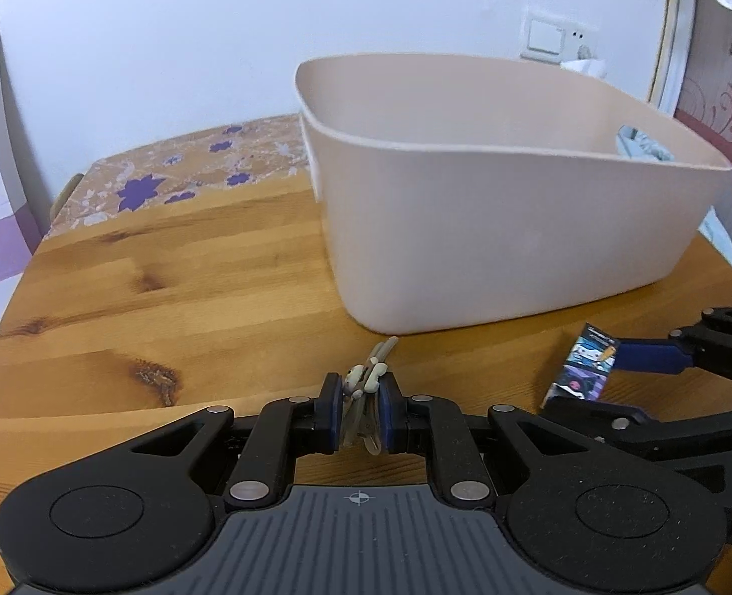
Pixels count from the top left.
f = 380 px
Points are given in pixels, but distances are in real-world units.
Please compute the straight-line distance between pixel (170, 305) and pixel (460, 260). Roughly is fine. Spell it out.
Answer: Nineteen centimetres.
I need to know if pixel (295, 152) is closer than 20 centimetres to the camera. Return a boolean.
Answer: False
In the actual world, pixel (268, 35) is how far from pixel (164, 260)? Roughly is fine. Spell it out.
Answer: Thirty-four centimetres.
